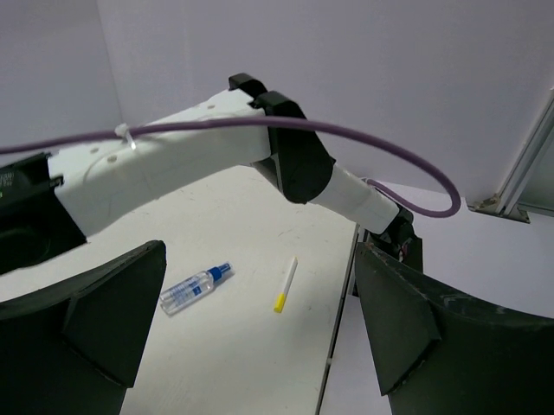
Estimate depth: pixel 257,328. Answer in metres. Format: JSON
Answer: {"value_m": 0.517}
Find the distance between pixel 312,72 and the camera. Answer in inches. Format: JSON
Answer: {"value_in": 30.2}
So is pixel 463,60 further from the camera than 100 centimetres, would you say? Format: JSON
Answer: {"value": false}
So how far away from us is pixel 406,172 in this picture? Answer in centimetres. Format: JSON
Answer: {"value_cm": 83.0}
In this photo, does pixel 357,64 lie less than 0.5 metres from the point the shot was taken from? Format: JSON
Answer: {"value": false}
